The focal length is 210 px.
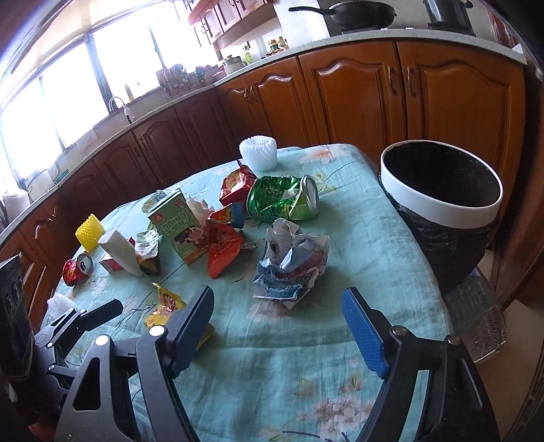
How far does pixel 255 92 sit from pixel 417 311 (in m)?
1.287

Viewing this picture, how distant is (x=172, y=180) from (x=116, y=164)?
0.475m

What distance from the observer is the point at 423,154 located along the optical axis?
28.4 cm

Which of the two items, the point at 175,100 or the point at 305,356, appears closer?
the point at 305,356

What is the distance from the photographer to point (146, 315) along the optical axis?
8.08 inches

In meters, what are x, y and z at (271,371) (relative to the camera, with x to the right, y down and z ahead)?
(-0.004, 0.104, 0.133)

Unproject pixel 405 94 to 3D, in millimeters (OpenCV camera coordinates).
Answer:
(428, -463, 485)

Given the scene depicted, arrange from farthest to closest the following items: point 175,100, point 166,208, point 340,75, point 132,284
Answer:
point 175,100, point 340,75, point 132,284, point 166,208

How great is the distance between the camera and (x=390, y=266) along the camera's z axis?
166 mm

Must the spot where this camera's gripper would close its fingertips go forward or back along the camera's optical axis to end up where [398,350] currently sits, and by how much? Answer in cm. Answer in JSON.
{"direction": "back", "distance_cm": 6.9}

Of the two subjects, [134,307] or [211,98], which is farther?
[211,98]

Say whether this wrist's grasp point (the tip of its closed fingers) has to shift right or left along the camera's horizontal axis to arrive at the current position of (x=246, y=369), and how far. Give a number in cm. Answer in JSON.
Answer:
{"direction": "left", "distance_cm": 2.5}

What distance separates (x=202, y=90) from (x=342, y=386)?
5.674 feet

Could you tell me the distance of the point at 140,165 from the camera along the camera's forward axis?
47.64 inches

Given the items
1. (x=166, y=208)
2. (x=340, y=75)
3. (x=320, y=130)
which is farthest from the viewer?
(x=320, y=130)

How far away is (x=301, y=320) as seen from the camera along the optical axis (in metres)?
0.158

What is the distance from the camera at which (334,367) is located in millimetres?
122

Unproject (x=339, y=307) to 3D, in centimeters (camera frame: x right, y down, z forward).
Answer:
(5.0, 6.0, 15.6)

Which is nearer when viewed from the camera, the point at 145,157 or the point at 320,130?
the point at 320,130

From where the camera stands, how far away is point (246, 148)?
363 mm

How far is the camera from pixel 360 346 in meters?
0.083

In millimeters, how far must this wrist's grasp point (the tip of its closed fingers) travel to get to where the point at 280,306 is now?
51

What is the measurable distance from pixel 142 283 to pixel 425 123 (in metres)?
0.863

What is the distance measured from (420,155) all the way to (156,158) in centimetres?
154.4

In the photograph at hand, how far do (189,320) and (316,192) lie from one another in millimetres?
213

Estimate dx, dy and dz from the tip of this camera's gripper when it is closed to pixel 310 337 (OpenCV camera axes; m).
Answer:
(0.025, 0.044, 0.015)

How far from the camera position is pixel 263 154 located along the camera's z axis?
357 millimetres
